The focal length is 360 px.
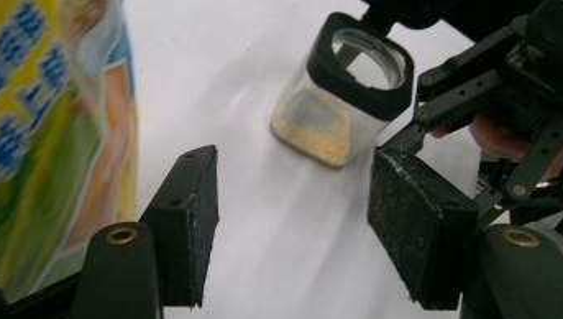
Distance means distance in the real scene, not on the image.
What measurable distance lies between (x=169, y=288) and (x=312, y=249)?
0.18m

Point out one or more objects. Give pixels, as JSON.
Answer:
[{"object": "pouch", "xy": [10, 120]}, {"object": "clear square jar", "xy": [342, 96]}]

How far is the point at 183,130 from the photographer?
25.4cm

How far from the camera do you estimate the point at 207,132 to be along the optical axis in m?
0.26

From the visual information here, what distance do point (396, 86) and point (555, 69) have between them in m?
0.09

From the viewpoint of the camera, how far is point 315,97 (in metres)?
0.24

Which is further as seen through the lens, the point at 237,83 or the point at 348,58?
the point at 237,83

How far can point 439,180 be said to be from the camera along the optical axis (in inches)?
3.39

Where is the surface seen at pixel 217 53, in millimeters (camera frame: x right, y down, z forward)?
(-56, -92, 309)

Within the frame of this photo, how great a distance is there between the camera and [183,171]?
90 mm

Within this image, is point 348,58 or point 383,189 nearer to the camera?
point 383,189

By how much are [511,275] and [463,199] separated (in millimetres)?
20

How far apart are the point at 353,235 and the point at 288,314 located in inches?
3.22

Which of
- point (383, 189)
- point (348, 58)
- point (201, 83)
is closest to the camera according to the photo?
point (383, 189)

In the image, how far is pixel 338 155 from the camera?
282 mm

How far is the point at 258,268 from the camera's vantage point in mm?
225

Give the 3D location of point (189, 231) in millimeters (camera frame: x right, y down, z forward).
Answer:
(-20, 15, 76)

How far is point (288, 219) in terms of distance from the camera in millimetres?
253
